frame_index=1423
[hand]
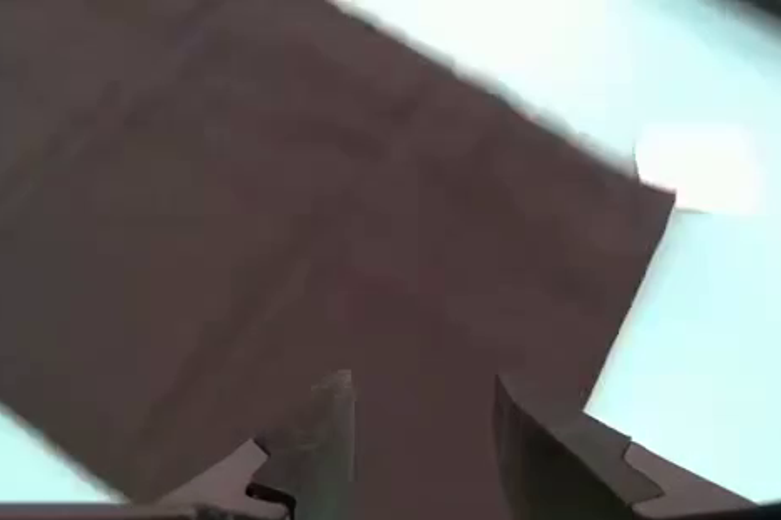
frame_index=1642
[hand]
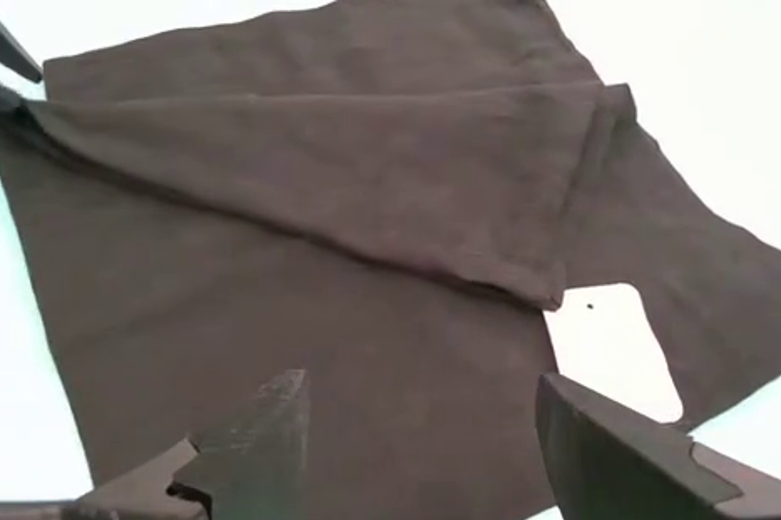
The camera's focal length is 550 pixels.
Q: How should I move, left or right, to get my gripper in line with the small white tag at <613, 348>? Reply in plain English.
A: To reach the small white tag at <613, 348>, the hand has to go right.
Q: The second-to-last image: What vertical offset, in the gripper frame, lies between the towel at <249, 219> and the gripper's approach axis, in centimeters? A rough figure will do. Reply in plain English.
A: Viewed through the wrist-mounted camera, the towel at <249, 219> is displaced vertically from the gripper's boresight by 1 cm up.
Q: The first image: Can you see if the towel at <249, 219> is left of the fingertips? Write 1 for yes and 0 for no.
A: 1
